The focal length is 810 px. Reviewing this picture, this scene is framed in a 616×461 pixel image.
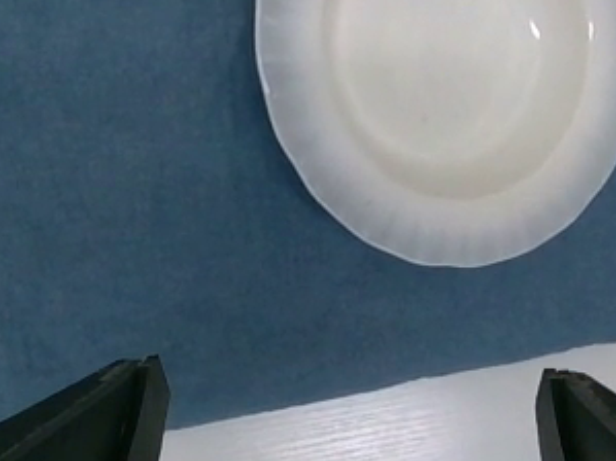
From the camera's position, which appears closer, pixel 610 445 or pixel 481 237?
pixel 610 445

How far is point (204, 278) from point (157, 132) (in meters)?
0.068

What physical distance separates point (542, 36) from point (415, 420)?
0.213 meters

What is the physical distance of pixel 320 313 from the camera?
394 mm

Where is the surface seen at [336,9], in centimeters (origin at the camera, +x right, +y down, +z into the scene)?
(1.4, -10.0, 37.5)

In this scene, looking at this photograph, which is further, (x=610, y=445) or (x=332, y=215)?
(x=332, y=215)

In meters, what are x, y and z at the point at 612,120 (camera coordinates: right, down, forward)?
(0.157, -0.057, 0.410)

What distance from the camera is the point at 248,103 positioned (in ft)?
1.217

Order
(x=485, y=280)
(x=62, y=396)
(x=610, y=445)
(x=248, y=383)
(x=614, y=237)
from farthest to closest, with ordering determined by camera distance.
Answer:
(x=614, y=237), (x=485, y=280), (x=248, y=383), (x=62, y=396), (x=610, y=445)

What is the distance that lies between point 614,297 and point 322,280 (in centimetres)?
18.9

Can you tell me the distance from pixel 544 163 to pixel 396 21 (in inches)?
4.05

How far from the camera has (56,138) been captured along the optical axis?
0.343 meters

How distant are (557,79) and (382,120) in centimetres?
9.9

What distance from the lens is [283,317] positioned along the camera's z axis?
0.387 meters

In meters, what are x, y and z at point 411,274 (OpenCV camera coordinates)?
(0.053, 0.023, 0.411)

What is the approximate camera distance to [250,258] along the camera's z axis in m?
0.379

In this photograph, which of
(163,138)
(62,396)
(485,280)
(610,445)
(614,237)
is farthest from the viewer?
(614,237)

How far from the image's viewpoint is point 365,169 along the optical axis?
0.369 m

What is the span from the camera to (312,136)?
0.354 meters

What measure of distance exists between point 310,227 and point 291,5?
0.102m

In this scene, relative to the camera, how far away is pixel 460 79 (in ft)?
1.332

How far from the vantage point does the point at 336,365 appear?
15.71 inches
